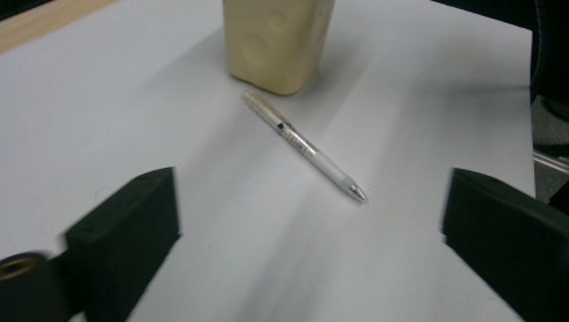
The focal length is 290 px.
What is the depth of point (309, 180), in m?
0.235
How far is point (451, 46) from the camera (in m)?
0.379
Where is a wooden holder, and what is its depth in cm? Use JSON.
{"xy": [279, 40], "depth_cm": 23.7}
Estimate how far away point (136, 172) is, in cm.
22.3
